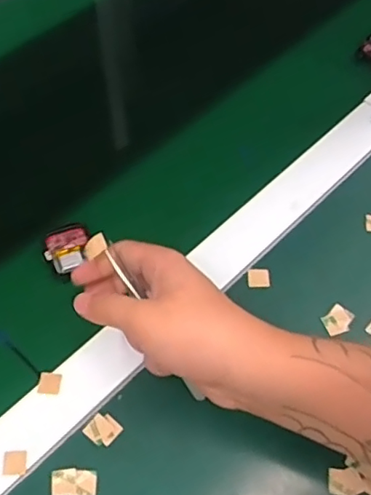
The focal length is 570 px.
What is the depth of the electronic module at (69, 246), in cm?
45.0
